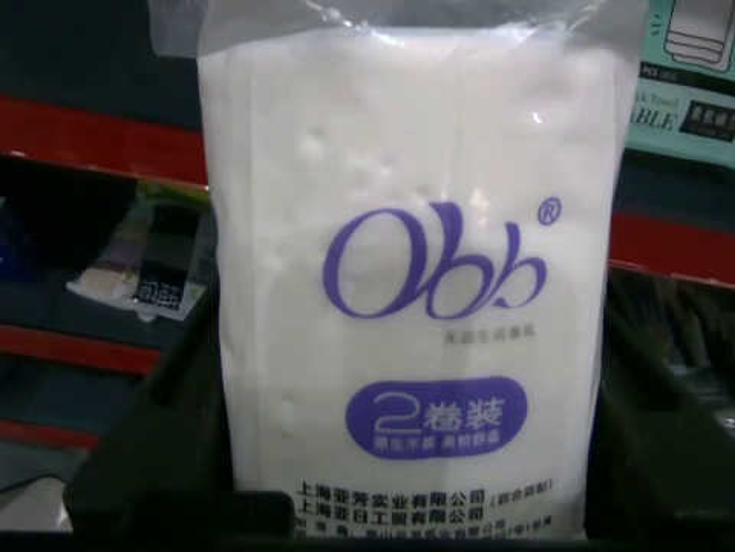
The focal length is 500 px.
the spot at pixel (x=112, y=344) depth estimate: 0.69 m
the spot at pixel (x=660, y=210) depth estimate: 0.36 m
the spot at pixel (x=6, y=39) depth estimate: 0.35 m
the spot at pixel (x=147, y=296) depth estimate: 0.67 m
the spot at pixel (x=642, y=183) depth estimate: 0.37 m
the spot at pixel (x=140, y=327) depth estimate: 0.70 m
